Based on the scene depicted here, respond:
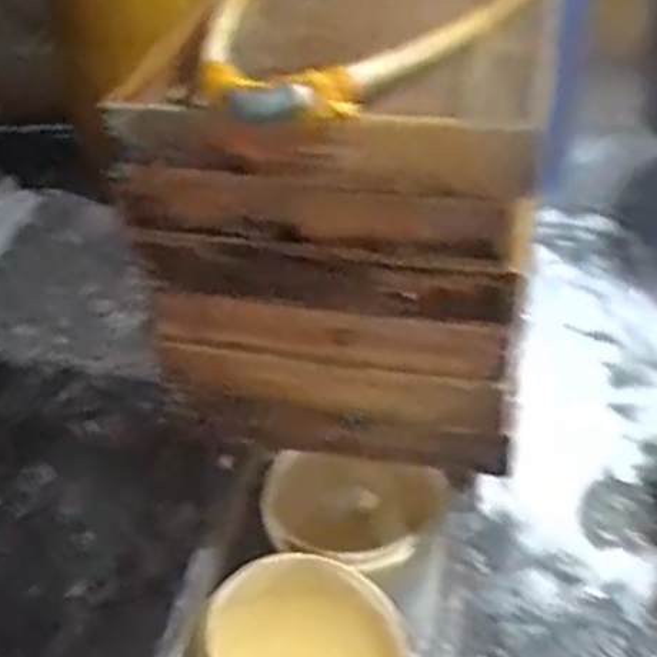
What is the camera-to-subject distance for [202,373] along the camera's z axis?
1.493m

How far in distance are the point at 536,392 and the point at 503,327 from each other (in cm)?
92.2

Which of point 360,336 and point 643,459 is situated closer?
point 360,336

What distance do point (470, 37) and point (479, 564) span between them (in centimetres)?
102.4

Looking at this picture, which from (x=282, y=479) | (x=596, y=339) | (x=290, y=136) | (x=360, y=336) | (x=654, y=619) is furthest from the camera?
(x=596, y=339)

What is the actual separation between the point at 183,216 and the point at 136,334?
152.3 centimetres

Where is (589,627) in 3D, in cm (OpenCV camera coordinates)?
(48.7, 55.9, 171.1)

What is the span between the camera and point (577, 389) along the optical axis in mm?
2179

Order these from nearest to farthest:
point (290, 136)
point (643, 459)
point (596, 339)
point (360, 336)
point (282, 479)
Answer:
1. point (290, 136)
2. point (360, 336)
3. point (282, 479)
4. point (643, 459)
5. point (596, 339)

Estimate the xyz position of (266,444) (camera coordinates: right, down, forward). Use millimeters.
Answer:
(-107, 201, 1562)

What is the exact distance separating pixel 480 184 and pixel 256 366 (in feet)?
1.669

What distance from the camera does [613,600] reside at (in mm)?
1735

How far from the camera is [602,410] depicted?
2.152 metres

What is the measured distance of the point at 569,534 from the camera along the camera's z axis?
1.831 meters

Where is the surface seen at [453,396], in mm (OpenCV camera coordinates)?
(190, 103, 1381)

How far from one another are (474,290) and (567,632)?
814 mm

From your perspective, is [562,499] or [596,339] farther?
[596,339]

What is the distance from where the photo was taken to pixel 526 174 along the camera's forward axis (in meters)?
1.133

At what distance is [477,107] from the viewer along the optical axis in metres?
1.219

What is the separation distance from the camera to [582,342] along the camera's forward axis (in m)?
2.273

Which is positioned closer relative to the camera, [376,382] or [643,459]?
[376,382]

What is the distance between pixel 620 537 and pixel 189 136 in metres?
1.260

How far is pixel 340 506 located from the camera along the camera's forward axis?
1.545 metres
